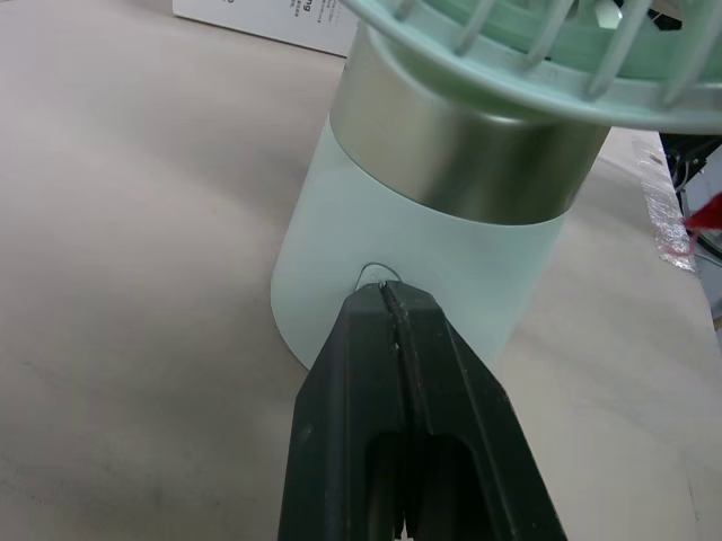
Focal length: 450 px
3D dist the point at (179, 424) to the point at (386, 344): 6 centimeters.
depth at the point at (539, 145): 8 centimeters.
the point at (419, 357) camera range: 7 centimeters.
